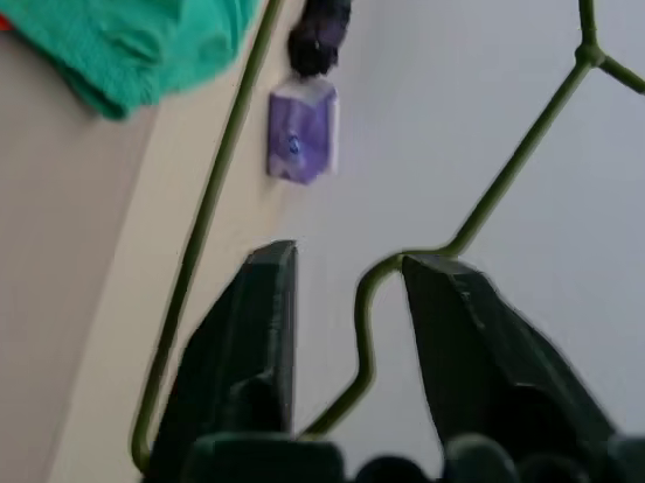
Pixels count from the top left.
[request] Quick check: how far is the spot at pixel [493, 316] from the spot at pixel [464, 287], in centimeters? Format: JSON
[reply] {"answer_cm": 0.7}
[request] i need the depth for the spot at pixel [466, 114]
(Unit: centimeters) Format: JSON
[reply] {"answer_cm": 70.7}
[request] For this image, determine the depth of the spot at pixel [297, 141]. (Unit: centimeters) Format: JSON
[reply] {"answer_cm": 53.8}
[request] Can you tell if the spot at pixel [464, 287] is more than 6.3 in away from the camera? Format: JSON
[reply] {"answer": false}
